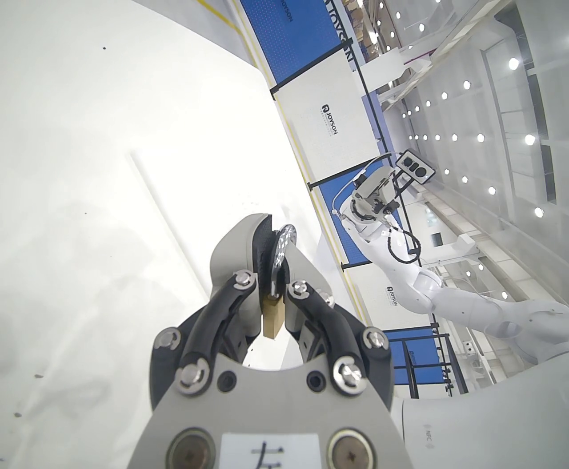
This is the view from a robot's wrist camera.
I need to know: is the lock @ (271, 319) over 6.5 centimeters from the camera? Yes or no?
Yes
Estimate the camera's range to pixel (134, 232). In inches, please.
The camera is 8.0 inches from pixel (134, 232).
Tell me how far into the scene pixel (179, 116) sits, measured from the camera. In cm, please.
About 29.1 centimeters.
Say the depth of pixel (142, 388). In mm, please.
175 millimeters, roughly.
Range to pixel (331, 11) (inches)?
Pixel (331, 11) sits about 85.8 inches away.
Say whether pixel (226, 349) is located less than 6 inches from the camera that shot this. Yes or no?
Yes
